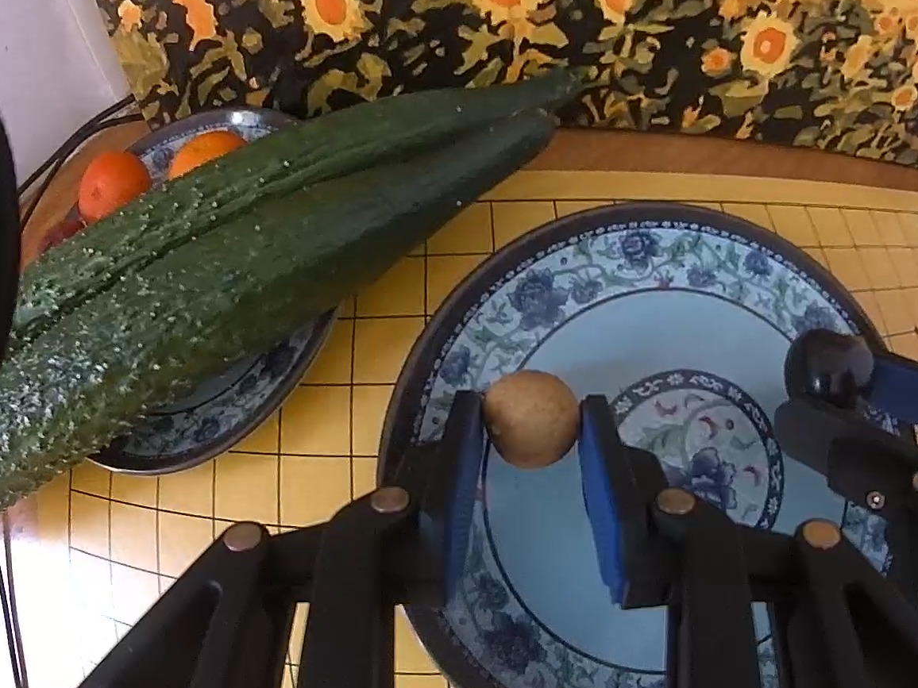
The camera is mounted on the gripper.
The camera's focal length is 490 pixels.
> I'm about to grab the brown fruit seen at column 530, row 408. How wide is it? [cm] Leave out the unit.
2.2
> Compute the depth of the yellow gridded board seen at column 892, row 247 in camera coordinates. [cm] Leave out the unit.
19.2
> how far away is the orange seen at column 203, row 147 from the camera in this shot
[cm] Leave out the unit.
13.5
> Give me the depth of the brown fruit seen at column 530, row 408. [cm] Leave out the unit.
10.9
